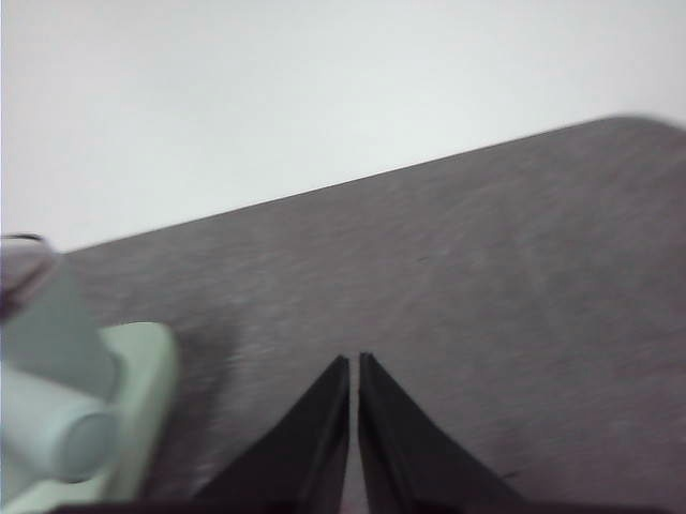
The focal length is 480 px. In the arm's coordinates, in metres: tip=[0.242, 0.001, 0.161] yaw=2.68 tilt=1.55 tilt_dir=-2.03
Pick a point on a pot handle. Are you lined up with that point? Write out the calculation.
Pot handle: pixel (48, 429)
Spot straight below the gripper: below the image
Gap right in the image ≈ -0.124 m
Gap up in the image ≈ 0.039 m
Image right, in the arm's axes = (cos(yaw), sin(yaw)) = (cos(2.68), sin(2.68)) = (-0.895, 0.445)
Image up, in the arm's axes = (-sin(yaw), cos(yaw)) = (-0.445, -0.895)
Move = gap right × image right + gap up × image up = -0.124 × (-0.895, 0.445) + 0.039 × (-0.445, -0.895) = (0.094, -0.090) m
New position = tip + move = (0.242, 0.001) + (0.094, -0.090) = (0.336, -0.089) m
Length of the move = √(0.094² + (-0.090)²) = 0.130 m
Lined up (within 0.02 m)? 0.130 ≥ 0.02, so no
